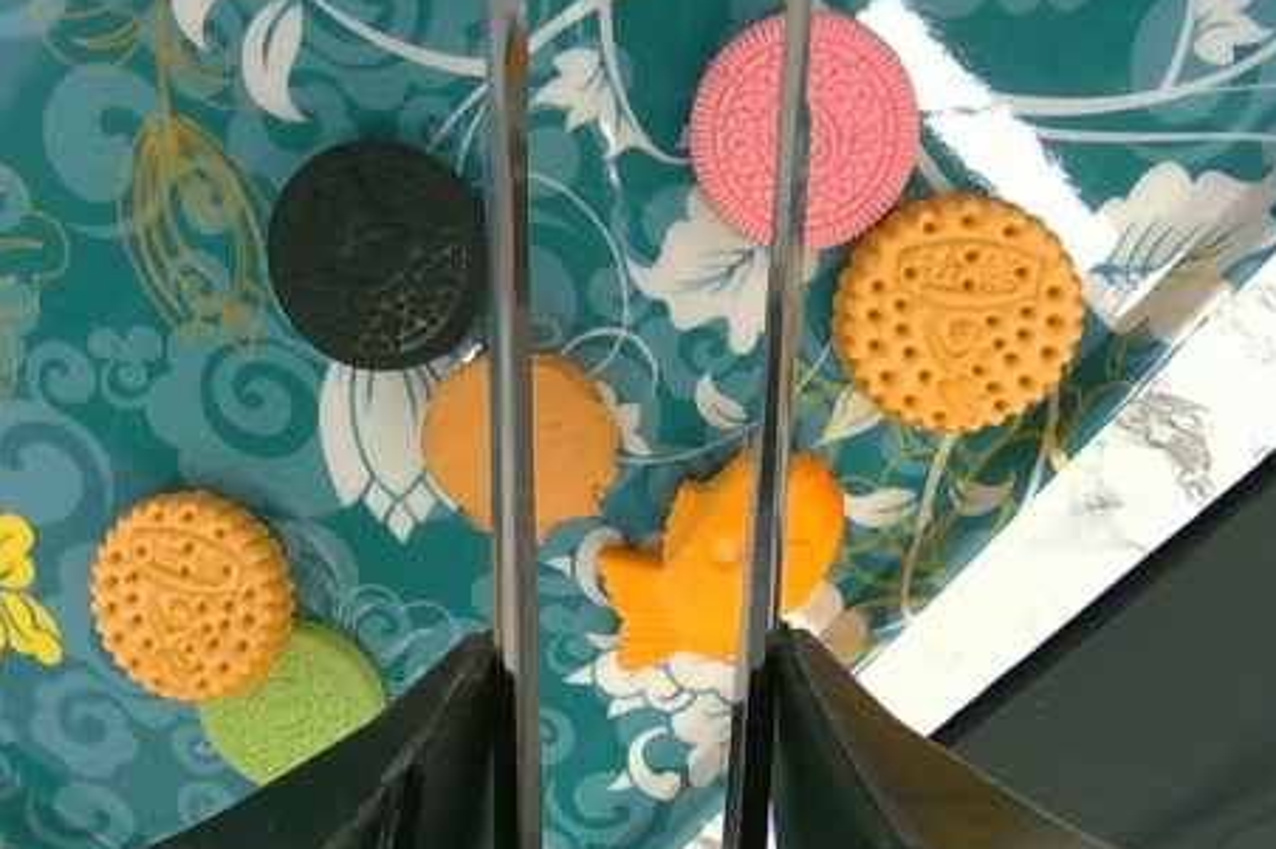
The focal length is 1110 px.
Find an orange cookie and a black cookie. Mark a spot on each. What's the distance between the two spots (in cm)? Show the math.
Orange cookie: pixel (958, 317), depth ≈ 21.9 cm
Black cookie: pixel (376, 241), depth ≈ 22.1 cm
Offset across the image ≈ 11.7 cm
Depth offset = 22.1 - 21.9 = 0.2 cm
Straight-line distance = √(offset across the image² + depth offset²) = √(11.7² + 0.2²) = 11.7 cm
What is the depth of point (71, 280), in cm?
24.1
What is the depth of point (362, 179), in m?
0.218
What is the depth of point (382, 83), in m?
0.223
